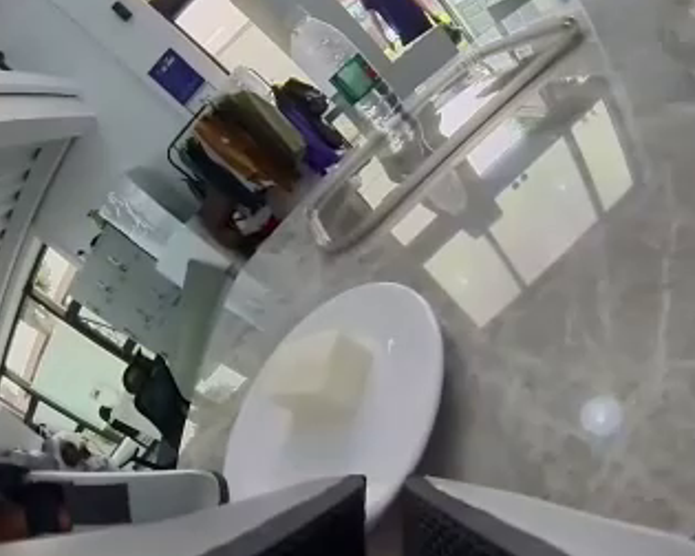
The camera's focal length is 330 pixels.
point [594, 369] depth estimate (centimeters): 8.6
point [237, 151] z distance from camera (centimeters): 252.3
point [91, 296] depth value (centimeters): 274.6
